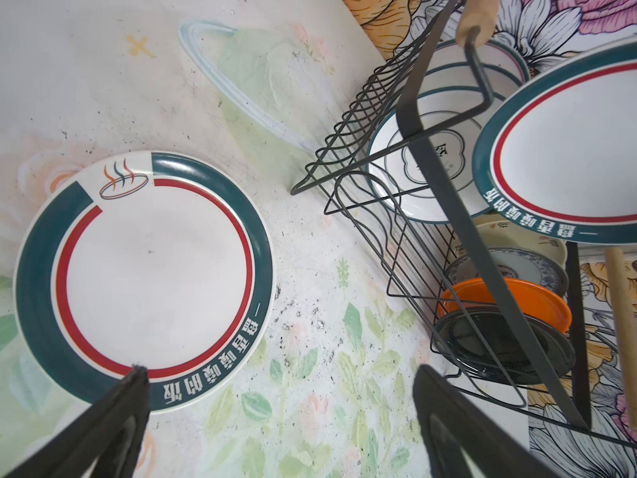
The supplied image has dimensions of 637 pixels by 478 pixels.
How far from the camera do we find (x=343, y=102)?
0.401m

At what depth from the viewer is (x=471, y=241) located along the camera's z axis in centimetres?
22.3

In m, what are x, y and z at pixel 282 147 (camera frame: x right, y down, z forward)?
(-0.044, -0.101, 0.308)

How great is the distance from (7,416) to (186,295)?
4.61 inches

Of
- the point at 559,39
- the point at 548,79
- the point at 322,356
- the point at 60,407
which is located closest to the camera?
the point at 60,407

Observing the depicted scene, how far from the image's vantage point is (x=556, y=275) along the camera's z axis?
42.7cm

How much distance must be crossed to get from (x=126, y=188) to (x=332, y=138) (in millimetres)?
261

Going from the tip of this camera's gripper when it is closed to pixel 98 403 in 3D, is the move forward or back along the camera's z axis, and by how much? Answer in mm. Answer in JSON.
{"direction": "back", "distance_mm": 27}

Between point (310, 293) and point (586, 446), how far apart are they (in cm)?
76.5

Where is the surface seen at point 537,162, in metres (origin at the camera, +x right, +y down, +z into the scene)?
(0.205, -0.069, 0.284)

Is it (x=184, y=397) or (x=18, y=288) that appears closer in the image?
(x=18, y=288)

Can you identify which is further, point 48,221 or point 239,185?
point 239,185

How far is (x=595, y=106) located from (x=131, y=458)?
1.151 feet

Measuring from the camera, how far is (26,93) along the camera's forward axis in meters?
0.157

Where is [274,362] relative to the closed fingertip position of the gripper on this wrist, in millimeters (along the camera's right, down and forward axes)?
(-31, 65, 168)

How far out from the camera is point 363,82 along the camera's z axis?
0.447 m

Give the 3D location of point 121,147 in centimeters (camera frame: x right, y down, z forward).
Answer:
(-15.9, -6.9, 19.4)

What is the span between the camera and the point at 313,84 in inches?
14.24

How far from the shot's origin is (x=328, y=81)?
15.13 inches

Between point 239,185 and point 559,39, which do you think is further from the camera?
point 559,39

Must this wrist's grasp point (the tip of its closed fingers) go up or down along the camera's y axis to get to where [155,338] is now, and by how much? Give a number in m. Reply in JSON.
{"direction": "down", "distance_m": 0.023}

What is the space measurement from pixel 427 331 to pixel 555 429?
517 millimetres

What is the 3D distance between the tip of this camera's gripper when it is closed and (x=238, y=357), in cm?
14.5

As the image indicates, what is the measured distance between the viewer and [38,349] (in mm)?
137

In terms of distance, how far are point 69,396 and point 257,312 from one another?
0.139 metres

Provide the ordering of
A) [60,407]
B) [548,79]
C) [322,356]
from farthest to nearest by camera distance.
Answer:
[322,356], [548,79], [60,407]

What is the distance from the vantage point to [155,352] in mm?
187
